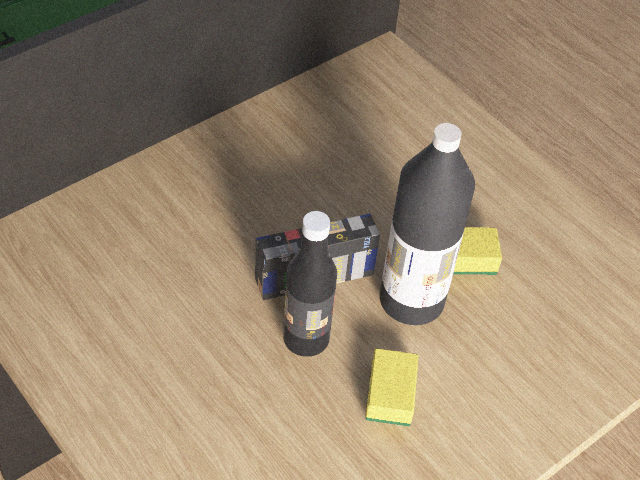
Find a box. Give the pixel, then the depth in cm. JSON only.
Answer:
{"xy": [343, 246], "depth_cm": 135.2}

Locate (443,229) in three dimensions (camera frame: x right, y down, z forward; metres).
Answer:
(0.144, -0.012, 1.227)

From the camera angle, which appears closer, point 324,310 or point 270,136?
point 324,310

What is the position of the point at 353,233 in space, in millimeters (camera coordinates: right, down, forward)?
(43, -8, 1355)

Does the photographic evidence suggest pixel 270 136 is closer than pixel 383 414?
No

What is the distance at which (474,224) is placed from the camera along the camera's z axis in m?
1.49

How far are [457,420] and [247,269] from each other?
34.7 cm

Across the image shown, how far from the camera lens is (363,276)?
1.42 m

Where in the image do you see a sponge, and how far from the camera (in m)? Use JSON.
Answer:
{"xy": [392, 387], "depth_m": 1.276}

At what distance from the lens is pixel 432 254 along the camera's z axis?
4.139 feet

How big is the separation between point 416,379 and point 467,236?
241 mm

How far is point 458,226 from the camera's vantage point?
4.060 ft

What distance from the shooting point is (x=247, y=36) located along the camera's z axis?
152.9 cm

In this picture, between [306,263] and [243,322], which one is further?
[243,322]

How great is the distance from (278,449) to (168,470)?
131 millimetres

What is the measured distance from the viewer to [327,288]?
4.050 feet

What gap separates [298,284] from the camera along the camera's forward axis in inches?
48.40

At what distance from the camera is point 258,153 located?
5.105 feet

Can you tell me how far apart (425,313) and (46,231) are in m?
0.53
